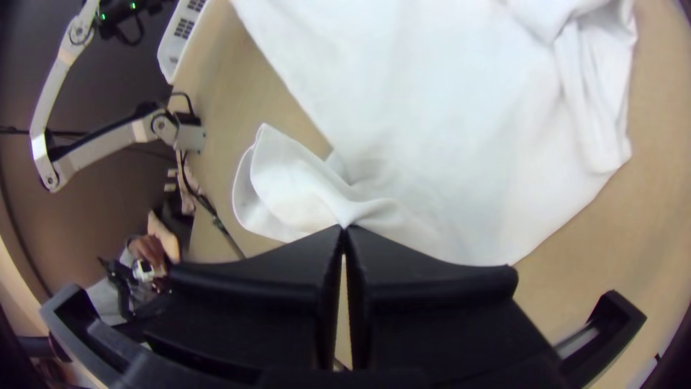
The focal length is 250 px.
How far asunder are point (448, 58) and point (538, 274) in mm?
225

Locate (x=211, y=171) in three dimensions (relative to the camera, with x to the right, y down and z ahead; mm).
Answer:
(-256, 11, 420)

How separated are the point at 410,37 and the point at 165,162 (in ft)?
6.835

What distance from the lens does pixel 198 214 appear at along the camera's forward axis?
0.457 metres

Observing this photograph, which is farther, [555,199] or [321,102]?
[321,102]

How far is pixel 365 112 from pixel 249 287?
0.231 meters

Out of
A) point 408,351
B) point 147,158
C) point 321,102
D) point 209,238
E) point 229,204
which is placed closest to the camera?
point 408,351

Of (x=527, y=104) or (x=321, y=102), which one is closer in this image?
(x=527, y=104)

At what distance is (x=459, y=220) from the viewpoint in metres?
0.207

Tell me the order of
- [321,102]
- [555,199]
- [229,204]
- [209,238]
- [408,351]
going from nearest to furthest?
[408,351] < [555,199] < [321,102] < [229,204] < [209,238]

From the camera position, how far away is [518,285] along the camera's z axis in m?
0.171

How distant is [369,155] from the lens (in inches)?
9.60

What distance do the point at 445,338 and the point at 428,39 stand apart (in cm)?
25.3

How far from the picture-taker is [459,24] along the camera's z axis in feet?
0.660

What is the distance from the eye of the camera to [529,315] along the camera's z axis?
0.525 ft

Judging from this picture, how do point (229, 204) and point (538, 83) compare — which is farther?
point (229, 204)

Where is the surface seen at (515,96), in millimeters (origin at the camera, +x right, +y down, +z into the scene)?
(152, -61, 178)

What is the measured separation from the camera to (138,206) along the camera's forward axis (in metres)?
1.514

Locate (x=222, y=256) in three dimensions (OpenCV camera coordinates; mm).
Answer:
(-236, 175, 408)

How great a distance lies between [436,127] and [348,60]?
0.124m

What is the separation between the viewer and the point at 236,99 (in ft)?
1.241

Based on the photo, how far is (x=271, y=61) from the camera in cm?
32.4

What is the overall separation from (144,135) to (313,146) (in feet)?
1.219
